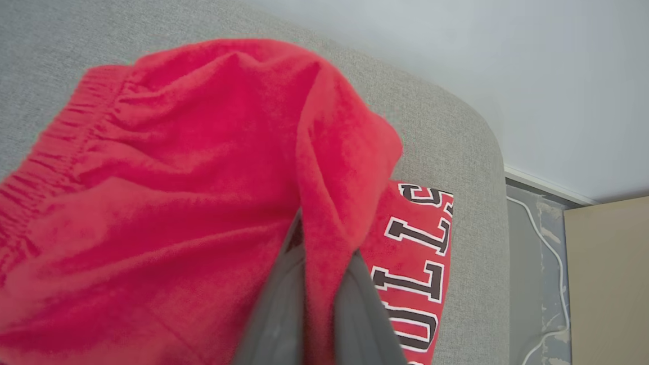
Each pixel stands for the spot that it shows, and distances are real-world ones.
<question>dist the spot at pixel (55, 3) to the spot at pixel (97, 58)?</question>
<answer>I get 0.050m.</answer>
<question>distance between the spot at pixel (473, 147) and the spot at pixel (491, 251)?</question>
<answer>Around 0.093m, point to point.</answer>
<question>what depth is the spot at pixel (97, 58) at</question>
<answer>It's about 0.170m away.</answer>
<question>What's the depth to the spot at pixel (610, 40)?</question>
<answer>Maybe 0.286m.</answer>
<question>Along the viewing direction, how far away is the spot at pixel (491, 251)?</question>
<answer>The depth is 0.227m.</answer>
